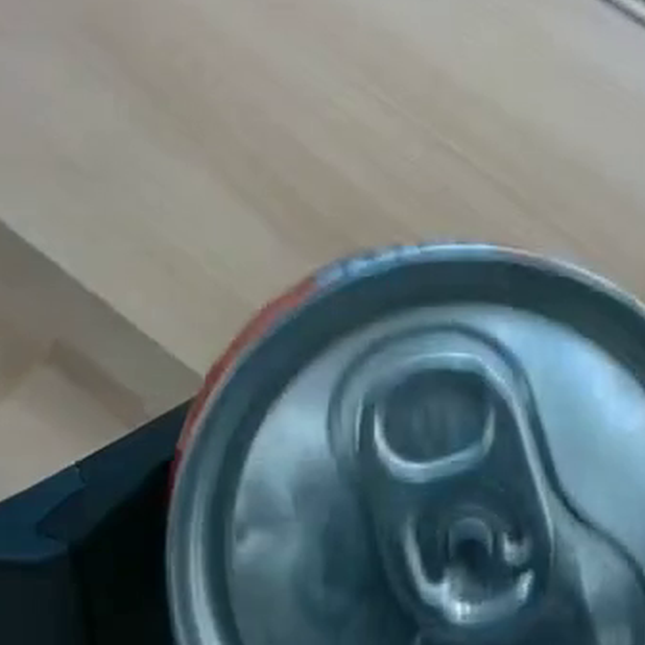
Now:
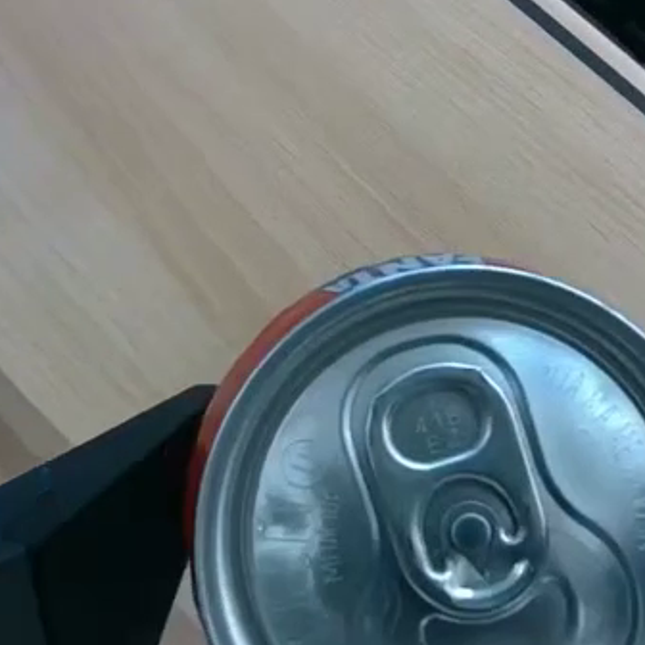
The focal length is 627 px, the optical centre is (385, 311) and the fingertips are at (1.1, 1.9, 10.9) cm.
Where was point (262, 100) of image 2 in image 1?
[312, 58]
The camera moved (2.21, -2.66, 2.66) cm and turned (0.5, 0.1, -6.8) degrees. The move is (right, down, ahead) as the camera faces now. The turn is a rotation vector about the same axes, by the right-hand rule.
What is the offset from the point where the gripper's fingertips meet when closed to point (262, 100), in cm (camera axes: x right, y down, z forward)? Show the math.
In image 1: (312, 58)
Lens distortion: small
Without the rotation = (312, 58) rotated by (-0.5, -0.1, 6.8) degrees = (341, 57)
Shift in x = 341 − 262 = 79 px
Pixels from centre = 341 − 385 = -44 px
Depth = (focal length × move right − pixels from centre × move ahead) / shift = (627 × 2.21 − (-44) × 2.66) / 79 = (1385.67 − (-117.04)) / 79 = 1502.71 / 79 = 19.0 cm
Right of the camera = (x − centre x) × depth / focal length = (262 − 385) × 19.0 / 627 = -3.7 cm
Down from the camera = (y − centre y) × depth / focal length = (100 − 311) × 19.0 / 627 = -6.4 cm
Offset = (right, down, depth) − fingertips = (-3.7, -6.4, 19.0) − (1.1, 1.9, 10.9) = (-4.8, -8.3, 8.1) cm
Between the fingers? no
